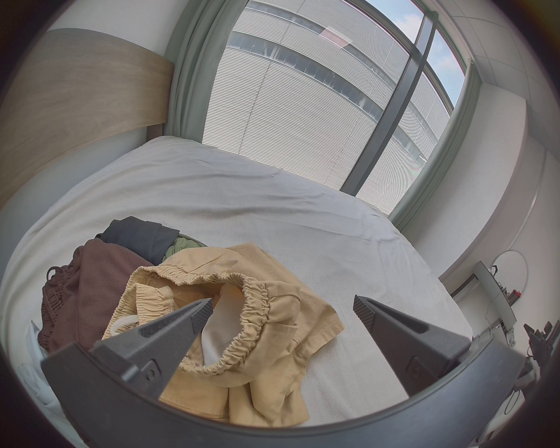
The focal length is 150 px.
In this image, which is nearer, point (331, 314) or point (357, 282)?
point (331, 314)

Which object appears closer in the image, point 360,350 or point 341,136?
point 360,350

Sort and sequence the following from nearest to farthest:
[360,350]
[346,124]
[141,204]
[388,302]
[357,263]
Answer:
[360,350]
[141,204]
[388,302]
[357,263]
[346,124]

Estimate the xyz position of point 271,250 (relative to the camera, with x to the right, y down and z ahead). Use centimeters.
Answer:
(-2.1, 6.5, 37.6)

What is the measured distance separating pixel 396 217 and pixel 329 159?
1107 millimetres

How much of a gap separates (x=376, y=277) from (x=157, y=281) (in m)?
0.585

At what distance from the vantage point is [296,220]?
0.533 m

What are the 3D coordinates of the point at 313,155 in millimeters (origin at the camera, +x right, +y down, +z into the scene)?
(288, -583, 1198)

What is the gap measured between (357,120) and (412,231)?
153.3 centimetres

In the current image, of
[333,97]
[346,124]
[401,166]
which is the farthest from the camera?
[401,166]

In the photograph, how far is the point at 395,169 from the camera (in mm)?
1273

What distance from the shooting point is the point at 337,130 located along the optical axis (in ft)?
3.574

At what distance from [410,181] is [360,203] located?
2.917ft

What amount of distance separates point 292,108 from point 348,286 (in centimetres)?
116.4

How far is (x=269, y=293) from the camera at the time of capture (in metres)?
0.127

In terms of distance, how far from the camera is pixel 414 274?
1.954ft

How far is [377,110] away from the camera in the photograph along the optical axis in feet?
3.287

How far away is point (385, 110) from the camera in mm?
991

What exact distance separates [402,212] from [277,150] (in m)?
1.576

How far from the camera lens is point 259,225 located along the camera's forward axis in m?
0.431

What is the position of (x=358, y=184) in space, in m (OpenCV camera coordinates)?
(0.739, -0.370, 1.300)

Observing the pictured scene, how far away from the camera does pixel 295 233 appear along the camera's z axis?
18.62 inches

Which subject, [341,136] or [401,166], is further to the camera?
[401,166]
